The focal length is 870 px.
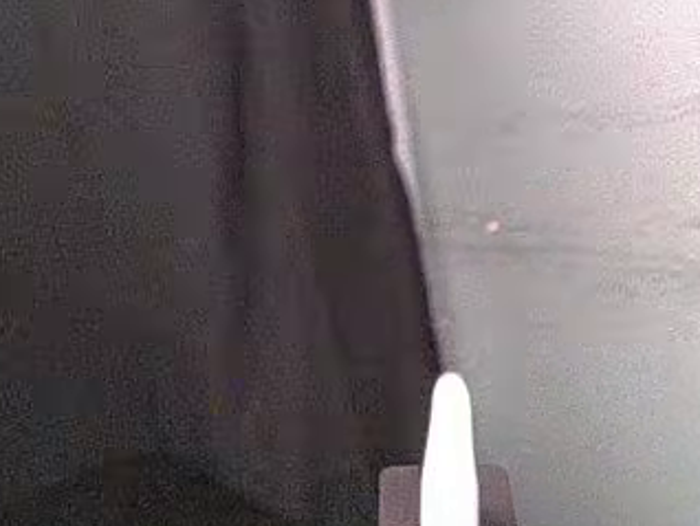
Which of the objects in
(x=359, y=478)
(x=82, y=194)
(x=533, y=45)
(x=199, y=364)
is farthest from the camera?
(x=359, y=478)

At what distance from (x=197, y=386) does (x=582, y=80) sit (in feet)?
1.675

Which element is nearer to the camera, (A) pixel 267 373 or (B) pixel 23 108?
(B) pixel 23 108

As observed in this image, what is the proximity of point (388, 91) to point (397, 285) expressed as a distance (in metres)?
0.209

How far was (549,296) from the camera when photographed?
865 millimetres

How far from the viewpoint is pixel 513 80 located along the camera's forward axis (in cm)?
82.1

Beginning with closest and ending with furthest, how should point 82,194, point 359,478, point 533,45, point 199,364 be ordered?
point 533,45
point 82,194
point 199,364
point 359,478

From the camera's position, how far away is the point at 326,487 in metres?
1.013

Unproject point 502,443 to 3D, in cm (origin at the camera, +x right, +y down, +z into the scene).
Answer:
(16.9, 19.6, 97.2)

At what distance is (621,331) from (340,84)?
1.232 ft

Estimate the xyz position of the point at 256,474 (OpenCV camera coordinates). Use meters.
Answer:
(-0.102, 0.230, 0.989)

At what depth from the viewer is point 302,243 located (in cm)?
95.0

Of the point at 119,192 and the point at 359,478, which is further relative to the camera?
the point at 359,478

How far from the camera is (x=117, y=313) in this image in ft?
2.952

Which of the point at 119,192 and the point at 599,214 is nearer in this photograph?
the point at 599,214

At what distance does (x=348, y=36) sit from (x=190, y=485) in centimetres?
47.3

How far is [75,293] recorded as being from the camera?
2.872ft

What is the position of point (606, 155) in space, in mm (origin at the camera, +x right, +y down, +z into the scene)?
(231, -97, 768)

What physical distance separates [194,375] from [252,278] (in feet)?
0.390

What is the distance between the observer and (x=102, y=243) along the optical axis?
0.875 m

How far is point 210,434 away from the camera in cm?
96.6

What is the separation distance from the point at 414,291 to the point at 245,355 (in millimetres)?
196

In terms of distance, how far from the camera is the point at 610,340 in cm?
82.4
